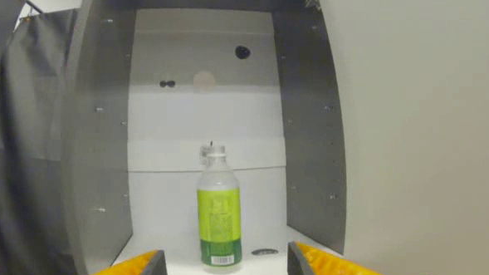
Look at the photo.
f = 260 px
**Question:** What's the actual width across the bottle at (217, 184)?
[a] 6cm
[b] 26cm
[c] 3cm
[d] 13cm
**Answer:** a

